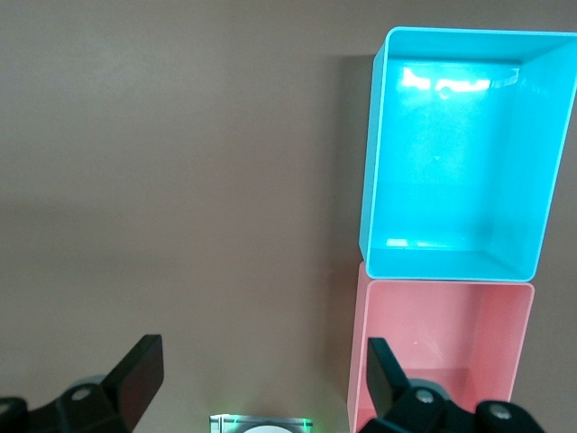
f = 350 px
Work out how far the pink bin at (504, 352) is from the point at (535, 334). It comes to 134 millimeters.
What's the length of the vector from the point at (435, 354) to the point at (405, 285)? About 151 millimeters, straight-line.
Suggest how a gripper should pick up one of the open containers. Pinch one wall at the rim
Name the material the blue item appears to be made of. Glossy plastic
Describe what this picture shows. A bright blue bin and a pink bin sit empty, end to end, on a plain grey-brown surface, with black gripper fingers and part of a clear-edged object at the bottom edge.
